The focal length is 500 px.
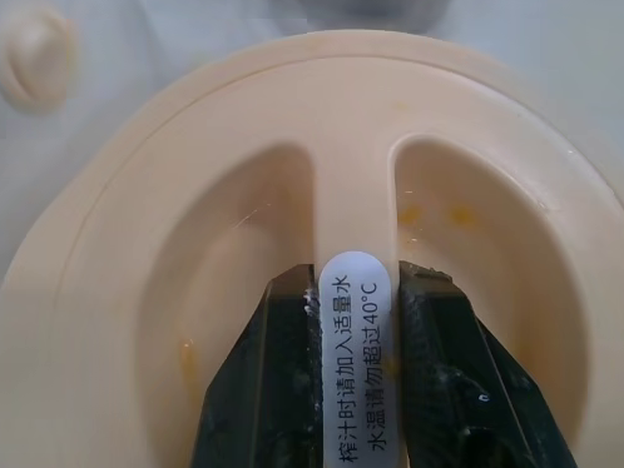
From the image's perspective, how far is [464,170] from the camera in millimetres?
110

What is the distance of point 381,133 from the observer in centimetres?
10.6

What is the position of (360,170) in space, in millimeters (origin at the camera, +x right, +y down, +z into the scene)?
(10, -13, 102)

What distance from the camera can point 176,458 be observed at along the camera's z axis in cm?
9.5

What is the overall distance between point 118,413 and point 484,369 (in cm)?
6.5

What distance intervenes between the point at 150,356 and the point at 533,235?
0.084 m

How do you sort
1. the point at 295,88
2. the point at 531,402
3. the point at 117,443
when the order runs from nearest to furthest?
1. the point at 531,402
2. the point at 117,443
3. the point at 295,88

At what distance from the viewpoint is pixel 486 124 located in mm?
112

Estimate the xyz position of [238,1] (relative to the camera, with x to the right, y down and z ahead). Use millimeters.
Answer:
(-33, -106, 226)

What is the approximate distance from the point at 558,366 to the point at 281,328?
63 millimetres

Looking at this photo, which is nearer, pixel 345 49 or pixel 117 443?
pixel 117 443

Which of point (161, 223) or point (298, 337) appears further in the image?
point (161, 223)

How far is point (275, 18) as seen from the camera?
22.1cm

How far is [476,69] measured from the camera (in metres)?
0.117

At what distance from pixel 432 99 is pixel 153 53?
0.470 feet

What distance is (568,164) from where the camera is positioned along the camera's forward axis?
110 mm

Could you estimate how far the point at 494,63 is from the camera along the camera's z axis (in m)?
0.119

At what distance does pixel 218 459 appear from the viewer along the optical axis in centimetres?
5.9

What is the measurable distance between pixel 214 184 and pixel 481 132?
60 mm

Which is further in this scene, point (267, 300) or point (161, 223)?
point (161, 223)

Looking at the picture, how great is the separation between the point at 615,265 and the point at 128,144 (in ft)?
0.347

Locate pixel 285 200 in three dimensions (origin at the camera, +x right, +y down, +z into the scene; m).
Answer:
(-0.006, -0.008, 0.115)

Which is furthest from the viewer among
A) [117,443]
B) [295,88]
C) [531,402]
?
[295,88]
